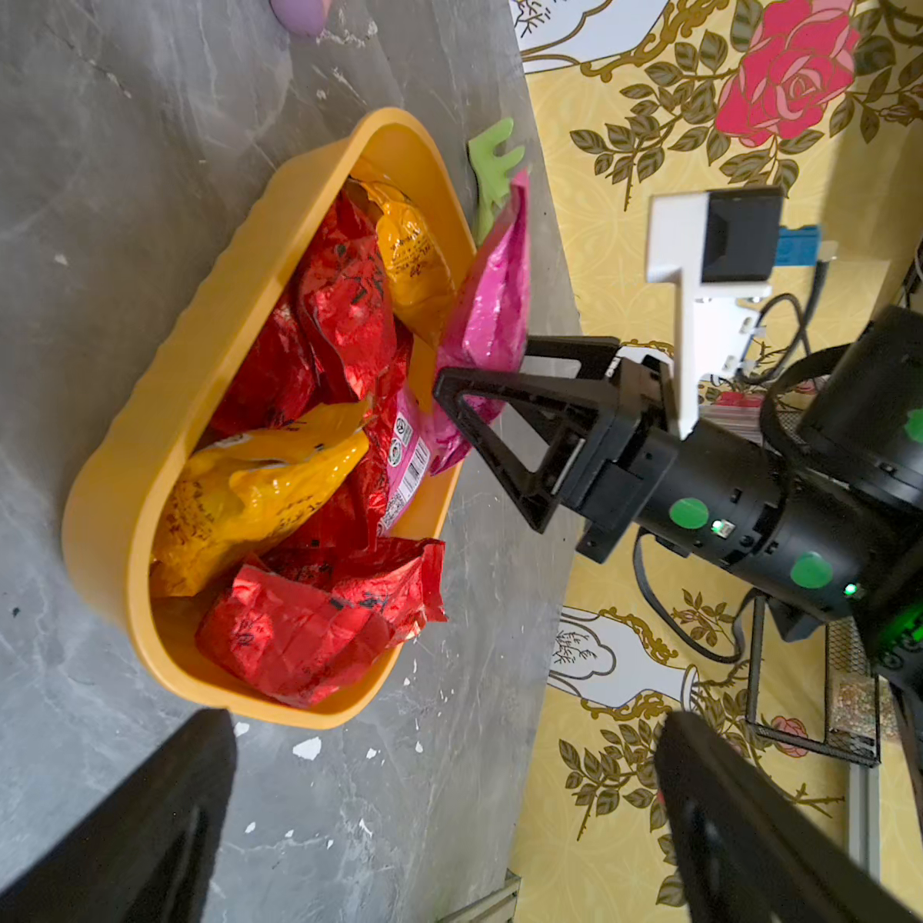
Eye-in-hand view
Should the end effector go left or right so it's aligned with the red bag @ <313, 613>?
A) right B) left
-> B) left
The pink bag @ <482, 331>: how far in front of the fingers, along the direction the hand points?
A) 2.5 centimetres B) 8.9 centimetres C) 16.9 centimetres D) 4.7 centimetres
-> C) 16.9 centimetres
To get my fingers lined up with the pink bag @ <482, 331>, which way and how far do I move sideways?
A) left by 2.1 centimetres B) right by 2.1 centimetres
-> B) right by 2.1 centimetres
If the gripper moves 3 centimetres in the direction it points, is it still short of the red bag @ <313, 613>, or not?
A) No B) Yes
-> B) Yes
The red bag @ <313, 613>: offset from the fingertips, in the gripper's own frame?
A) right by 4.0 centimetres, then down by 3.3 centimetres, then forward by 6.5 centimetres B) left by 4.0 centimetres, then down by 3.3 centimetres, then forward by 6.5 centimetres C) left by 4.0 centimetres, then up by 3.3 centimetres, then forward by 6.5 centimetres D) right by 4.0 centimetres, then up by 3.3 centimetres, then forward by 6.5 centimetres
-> B) left by 4.0 centimetres, then down by 3.3 centimetres, then forward by 6.5 centimetres
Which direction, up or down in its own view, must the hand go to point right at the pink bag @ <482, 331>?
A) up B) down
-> A) up
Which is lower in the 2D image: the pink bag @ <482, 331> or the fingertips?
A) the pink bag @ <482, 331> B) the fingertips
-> B) the fingertips
